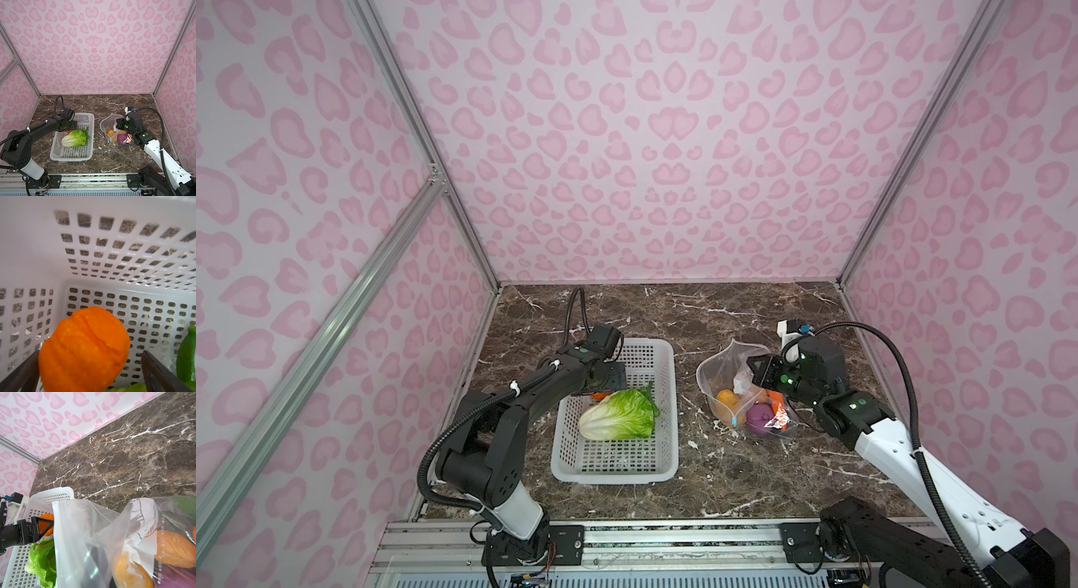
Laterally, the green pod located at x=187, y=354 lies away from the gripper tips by 11.8 centimetres right.
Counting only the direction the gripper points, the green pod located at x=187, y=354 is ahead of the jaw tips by 2.5 centimetres.
